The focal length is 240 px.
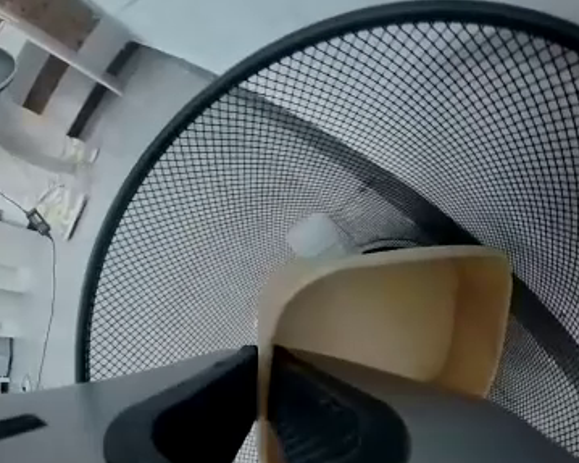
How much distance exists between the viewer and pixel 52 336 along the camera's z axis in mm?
767

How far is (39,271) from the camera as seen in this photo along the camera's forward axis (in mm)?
1111

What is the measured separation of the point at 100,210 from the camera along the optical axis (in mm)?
752

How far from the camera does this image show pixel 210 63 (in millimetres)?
376

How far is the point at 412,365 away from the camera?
6.35 inches

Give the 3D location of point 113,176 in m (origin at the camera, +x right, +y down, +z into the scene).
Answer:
(-0.663, -0.208, 0.767)

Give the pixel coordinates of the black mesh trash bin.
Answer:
(515, 134)

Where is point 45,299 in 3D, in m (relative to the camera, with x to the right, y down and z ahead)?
(-1.312, 0.385, 0.921)

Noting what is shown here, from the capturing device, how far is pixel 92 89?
4.144 feet

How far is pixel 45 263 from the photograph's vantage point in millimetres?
1049

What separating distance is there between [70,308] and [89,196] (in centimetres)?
49.8

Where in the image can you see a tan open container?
(389, 320)

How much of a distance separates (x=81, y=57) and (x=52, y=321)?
1700 millimetres

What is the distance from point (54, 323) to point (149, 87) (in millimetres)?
1176

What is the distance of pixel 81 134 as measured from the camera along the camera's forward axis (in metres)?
1.368
